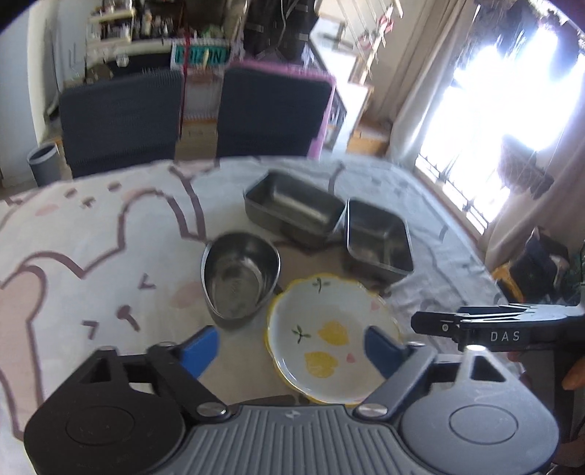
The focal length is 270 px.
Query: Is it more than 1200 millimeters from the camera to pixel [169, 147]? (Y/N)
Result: N
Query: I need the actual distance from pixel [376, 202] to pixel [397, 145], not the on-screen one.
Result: Roughly 2422 millimeters
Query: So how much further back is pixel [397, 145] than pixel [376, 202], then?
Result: Roughly 1942 millimeters
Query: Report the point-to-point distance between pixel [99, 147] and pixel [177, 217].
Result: Roughly 569 millimeters
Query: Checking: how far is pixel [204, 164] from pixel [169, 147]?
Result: Roughly 442 millimeters
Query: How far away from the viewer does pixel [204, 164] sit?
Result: Roughly 465 millimeters
